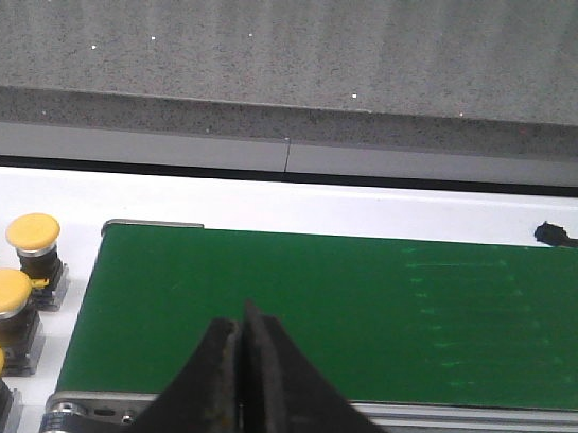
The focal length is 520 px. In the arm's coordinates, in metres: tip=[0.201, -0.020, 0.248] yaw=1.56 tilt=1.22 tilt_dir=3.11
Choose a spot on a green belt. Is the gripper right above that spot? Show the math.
Green belt: pixel (323, 308)
Going straight down, the gripper lands: below the picture
Gap right in the picture ~ 0.074 m
Gap up in the picture ~ 0.175 m
Picture right, in the arm's axes = (cos(yaw), sin(yaw)) = (cos(1.56), sin(1.56)) = (0.011, 1.000)
Picture up, in the arm's axes = (-sin(yaw), cos(yaw)) = (-1.000, 0.011)
Move = gap right * picture right + gap up * picture up = 0.074 * (0.011, 1.000) + 0.175 * (-1.000, 0.011) = (-0.174, 0.076) m
Goal = tip + move = (0.201, -0.020) + (-0.174, 0.076) = (0.027, 0.056) m
Length of the move = sqrt((-0.174)**2 + 0.076**2) = 0.190 m
Lined up (within 0.02 m)? 0.190 >= 0.02, so no
